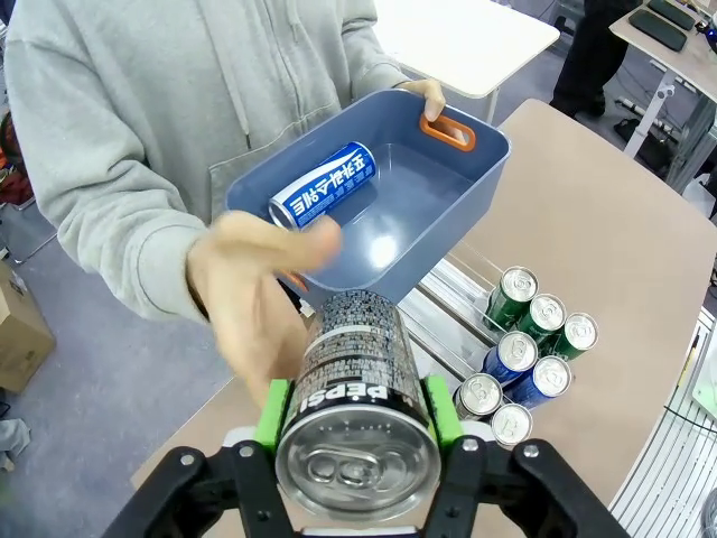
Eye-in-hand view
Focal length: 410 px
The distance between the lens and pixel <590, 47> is 150.9 cm.
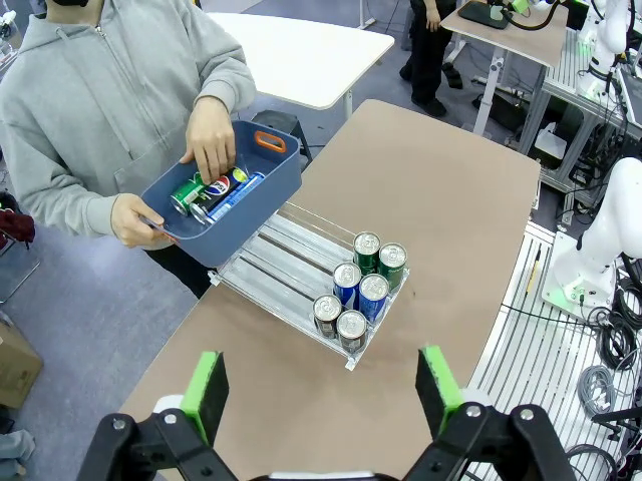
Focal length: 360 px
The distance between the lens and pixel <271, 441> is 62.1 cm.
